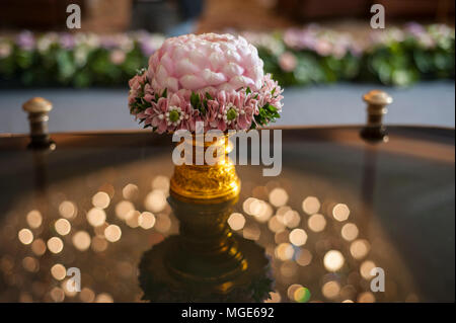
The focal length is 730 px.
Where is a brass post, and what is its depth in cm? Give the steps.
Position in the image: (376, 115)
Edge pixels: (373, 140), (378, 90)
Size in the image = sqrt((378 - 373)^2 + (140 - 90)^2) = 50 px
Actual size ≈ 7.8 cm
Distance from the camera = focal length * actual size / size in the image = 730 * 7.8 / 50 = 113.9 cm
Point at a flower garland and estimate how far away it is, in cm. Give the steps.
Position in the image: (204, 107)
Edge pixels: (129, 105), (281, 107)
Size in the image = sqrt((281 - 129)^2 + (107 - 105)^2) = 152 px
Actual size ≈ 16.8 cm
Distance from the camera = focal length * actual size / size in the image = 730 * 16.8 / 152 = 80.7 cm
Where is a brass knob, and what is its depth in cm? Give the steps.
Position in the image: (39, 120)
Edge pixels: (36, 97), (41, 146)
Size in the image = sqrt((41 - 36)^2 + (146 - 97)^2) = 49 px
Actual size ≈ 7.2 cm
Distance from the camera = focal length * actual size / size in the image = 730 * 7.2 / 49 = 107.3 cm
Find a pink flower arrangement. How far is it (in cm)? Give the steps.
Position in the image: (204, 86)
Edge pixels: (131, 86), (279, 86)
Size in the image = 279 - 131 = 148 px
Actual size ≈ 16.4 cm
Distance from the camera = focal length * actual size / size in the image = 730 * 16.4 / 148 = 80.9 cm
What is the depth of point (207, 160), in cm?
87.3
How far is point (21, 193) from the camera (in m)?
0.955
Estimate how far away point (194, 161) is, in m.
0.875
